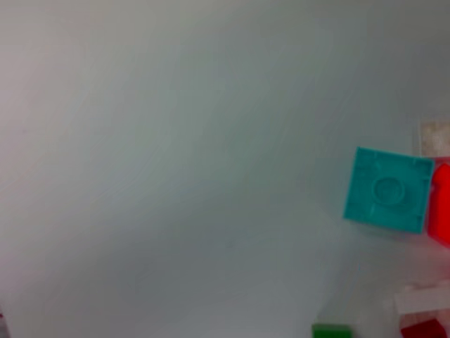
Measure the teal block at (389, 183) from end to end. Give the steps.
True size: about 3.1 cm
Endpoints: (382, 226), (395, 154)
Apparent size = sqrt((395 - 382)^2 + (226 - 154)^2) = 73 px
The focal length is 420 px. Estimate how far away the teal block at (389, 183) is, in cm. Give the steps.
Depth = focal length * true size / apparent size = 420 * 3.1 / 73 = 17.8 cm
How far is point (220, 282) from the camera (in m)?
0.20
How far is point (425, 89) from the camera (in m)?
0.19
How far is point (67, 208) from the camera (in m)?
0.22
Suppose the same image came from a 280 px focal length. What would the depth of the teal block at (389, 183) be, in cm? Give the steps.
Depth = focal length * true size / apparent size = 280 * 3.1 / 73 = 11.9 cm
